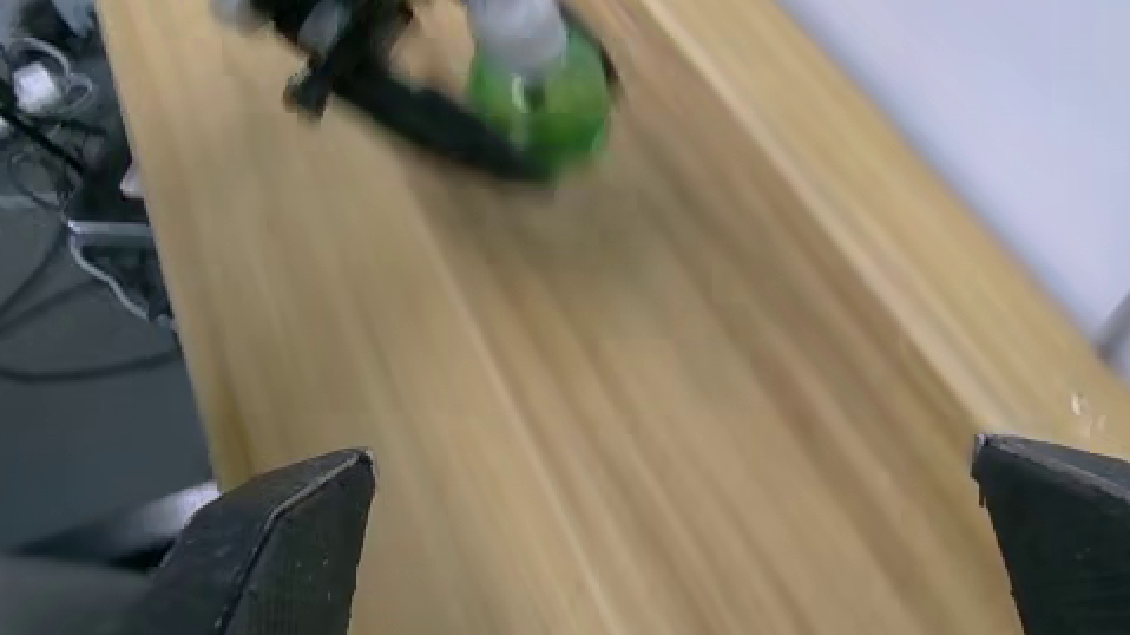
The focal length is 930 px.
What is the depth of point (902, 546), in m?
0.28
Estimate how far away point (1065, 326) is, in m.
0.33
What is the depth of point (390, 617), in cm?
27.8
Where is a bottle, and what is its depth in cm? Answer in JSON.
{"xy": [539, 88], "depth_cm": 31.6}
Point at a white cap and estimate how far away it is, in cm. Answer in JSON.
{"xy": [517, 22], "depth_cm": 30.1}
